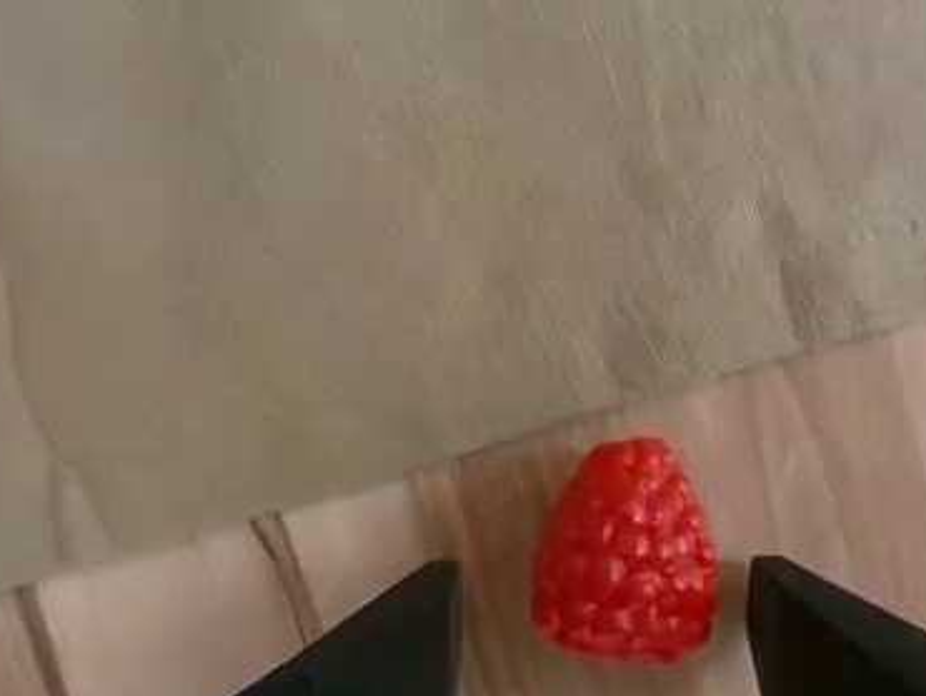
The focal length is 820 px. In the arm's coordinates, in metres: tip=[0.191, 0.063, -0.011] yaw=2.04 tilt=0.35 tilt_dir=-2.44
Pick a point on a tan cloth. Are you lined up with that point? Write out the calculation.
Tan cloth: pixel (474, 226)
Where the gripper would land: (613, 591)
Gap right in the image ≈ -0.019 m
Gap up in the image ≈ 0.050 m
Image right, in the arm's axes = (cos(yaw), sin(yaw)) = (cos(2.04), sin(2.04)) = (-0.452, 0.892)
Image up, in the arm's axes = (-sin(yaw), cos(yaw)) = (-0.892, -0.452)
Move = gap right · image right + gap up · image up = -0.019 · (-0.452, 0.892) + 0.050 · (-0.892, -0.452) = (-0.036, -0.040) m
Goal = tip + move = (0.191, 0.063) + (-0.036, -0.040) = (0.155, 0.023) m
Distance to move = √((-0.036)² + (-0.040)²) = 0.054 m
Lined up (within 0.02 m)? 0.054 ≥ 0.02, so no
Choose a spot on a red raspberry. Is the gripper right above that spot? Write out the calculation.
Red raspberry: pixel (629, 552)
Where the gripper would land: (613, 591)
Gap right in the image ≈ 0.001 m
Gap up in the image ≈ 0.007 m
Image right, in the arm's axes = (cos(yaw), sin(yaw)) = (cos(2.04), sin(2.04)) = (-0.452, 0.892)
Image up, in the arm's axes = (-sin(yaw), cos(yaw)) = (-0.892, -0.452)
Move = gap right · image right + gap up · image up = 0.001 · (-0.452, 0.892) + 0.007 · (-0.892, -0.452) = (-0.007, -0.002) m
Goal = tip + move = (0.191, 0.063) + (-0.007, -0.002) = (0.184, 0.061) m
Distance to move = √((-0.007)² + (-0.002)²) = 0.007 m
Lined up (within 0.02 m)? 0.007 < 0.02, so yes
